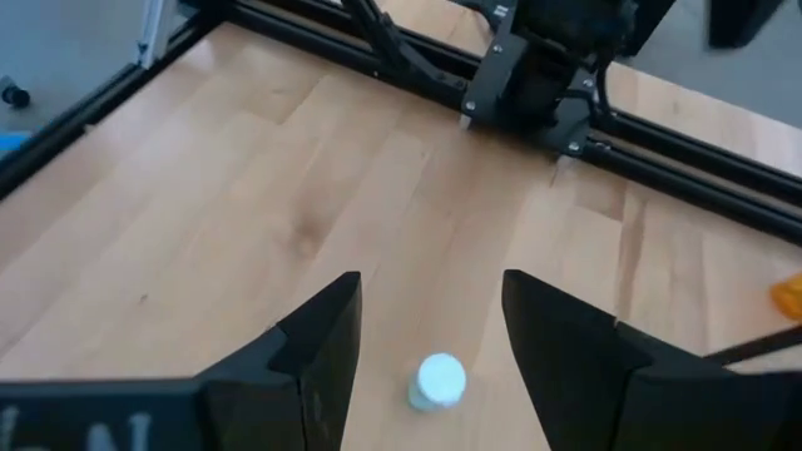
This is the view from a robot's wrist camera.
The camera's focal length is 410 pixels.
gripper-frame offset to the white cap near (441, 377)? In mm, please. A rough figure will do.
Right: 14 mm, then down: 103 mm, then forward: 82 mm
